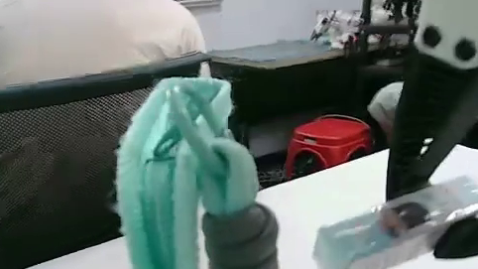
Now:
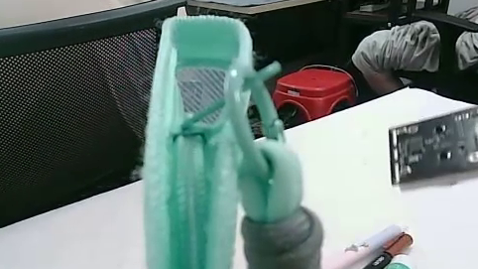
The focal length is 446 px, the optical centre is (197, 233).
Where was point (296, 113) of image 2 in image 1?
[312, 161]
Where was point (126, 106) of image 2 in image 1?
hidden
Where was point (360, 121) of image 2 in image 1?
[376, 169]
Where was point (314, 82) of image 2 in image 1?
[331, 131]
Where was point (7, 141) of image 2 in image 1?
[30, 186]
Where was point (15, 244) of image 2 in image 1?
out of view
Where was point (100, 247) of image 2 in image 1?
out of view
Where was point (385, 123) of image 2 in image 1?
hidden
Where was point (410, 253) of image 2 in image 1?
out of view
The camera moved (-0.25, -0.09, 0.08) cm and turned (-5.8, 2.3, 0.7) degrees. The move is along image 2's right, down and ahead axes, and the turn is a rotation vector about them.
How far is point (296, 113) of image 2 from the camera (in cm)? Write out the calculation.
Same point in image 1: (312, 161)
Lens distortion: small
With the camera's turn undone = (312, 161) rotated by (5.8, -2.3, -0.7) degrees = (294, 113)
Parallax in x = 294 - 296 = -2 px, too small to triangulate
Depth by eye ≈ 193.9 cm
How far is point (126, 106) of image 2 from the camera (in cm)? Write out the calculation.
Same point in image 1: hidden, so can't triangulate
Depth by eye ≈ 69.2 cm
